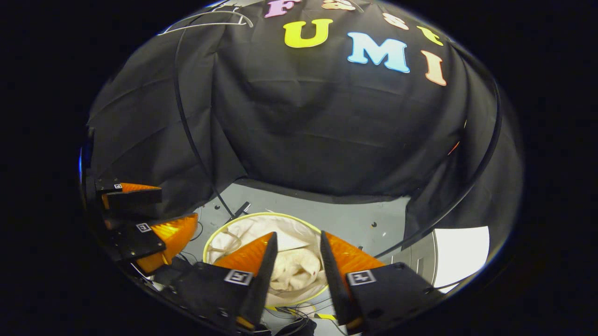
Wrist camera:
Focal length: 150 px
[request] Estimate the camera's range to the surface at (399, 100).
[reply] That's 0.577 meters.
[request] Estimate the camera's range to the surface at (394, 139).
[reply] That's 0.718 meters.
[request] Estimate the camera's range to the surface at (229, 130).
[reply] That's 0.891 meters.
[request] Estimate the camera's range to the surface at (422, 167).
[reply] That's 0.773 meters.
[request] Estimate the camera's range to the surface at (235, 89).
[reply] That's 0.704 meters.
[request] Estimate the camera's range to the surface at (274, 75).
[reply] That's 0.628 meters.
